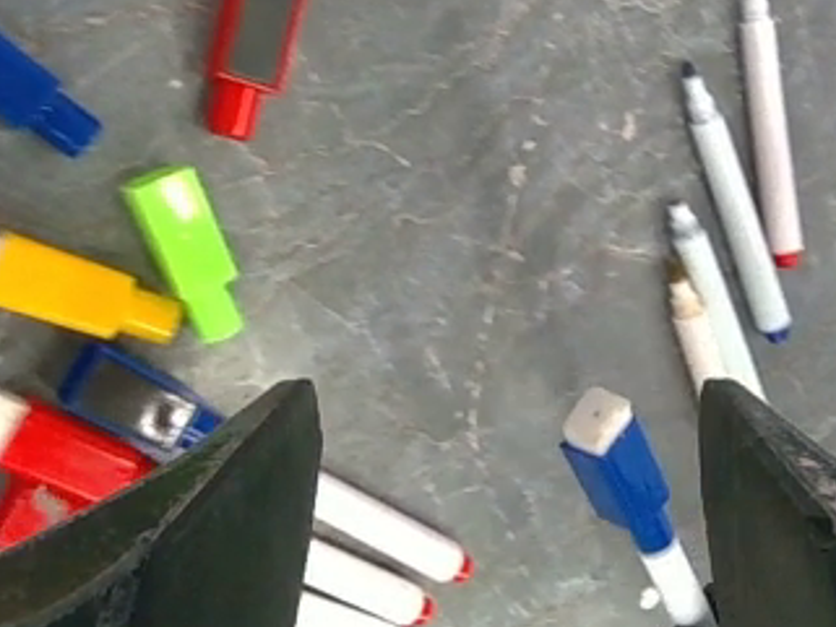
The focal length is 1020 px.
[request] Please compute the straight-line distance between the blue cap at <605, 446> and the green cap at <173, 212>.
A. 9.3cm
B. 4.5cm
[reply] A.
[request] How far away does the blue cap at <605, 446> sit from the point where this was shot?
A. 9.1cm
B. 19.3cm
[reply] B.
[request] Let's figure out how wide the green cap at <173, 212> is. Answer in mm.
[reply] 13mm.
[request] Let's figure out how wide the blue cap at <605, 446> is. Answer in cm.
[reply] 1.6cm.
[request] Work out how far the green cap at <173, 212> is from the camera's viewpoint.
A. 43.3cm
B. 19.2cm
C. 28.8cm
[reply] B.
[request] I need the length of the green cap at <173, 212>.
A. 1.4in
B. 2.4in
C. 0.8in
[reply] A.
